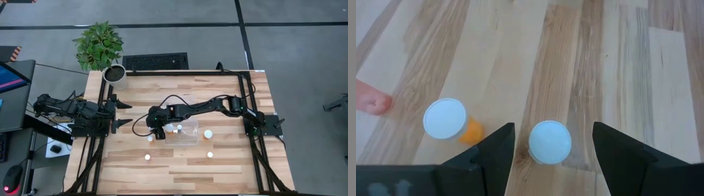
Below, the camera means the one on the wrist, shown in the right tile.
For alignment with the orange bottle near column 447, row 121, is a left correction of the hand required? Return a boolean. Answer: True
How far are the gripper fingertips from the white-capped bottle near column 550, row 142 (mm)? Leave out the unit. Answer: 8
